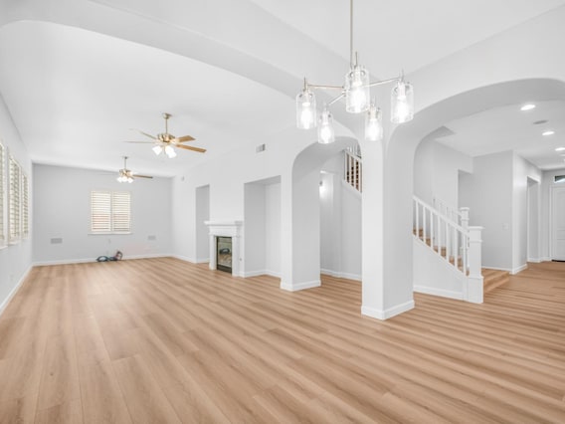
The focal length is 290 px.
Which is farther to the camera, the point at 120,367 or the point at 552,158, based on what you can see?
the point at 552,158

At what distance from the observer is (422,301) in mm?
4483

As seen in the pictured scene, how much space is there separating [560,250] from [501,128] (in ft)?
21.7

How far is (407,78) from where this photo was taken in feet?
11.3

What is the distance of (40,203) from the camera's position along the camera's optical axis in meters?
9.18

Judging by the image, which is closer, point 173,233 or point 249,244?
point 249,244

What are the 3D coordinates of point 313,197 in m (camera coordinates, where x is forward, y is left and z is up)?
(5.86, -0.66, 0.30)

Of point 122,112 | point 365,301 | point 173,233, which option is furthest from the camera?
point 173,233

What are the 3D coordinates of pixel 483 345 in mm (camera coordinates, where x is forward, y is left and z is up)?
(2826, -2064, -1367)

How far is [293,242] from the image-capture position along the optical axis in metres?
5.53

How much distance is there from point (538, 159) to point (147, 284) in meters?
10.9

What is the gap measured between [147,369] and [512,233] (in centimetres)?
821

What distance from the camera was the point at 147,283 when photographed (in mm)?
6254

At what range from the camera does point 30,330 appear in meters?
3.57

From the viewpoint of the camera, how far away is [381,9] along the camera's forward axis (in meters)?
2.42

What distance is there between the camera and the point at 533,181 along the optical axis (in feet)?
29.2

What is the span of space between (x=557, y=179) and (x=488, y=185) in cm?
424

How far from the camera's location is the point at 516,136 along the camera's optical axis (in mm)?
5931

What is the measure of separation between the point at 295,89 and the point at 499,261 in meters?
7.22

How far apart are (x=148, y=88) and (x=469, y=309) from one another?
5.50m

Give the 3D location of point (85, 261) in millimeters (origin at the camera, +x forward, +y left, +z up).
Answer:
(9783, 6543, -1637)

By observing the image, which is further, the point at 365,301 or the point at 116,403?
the point at 365,301

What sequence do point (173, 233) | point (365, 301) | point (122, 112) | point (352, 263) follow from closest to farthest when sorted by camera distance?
point (365, 301) < point (122, 112) < point (352, 263) < point (173, 233)
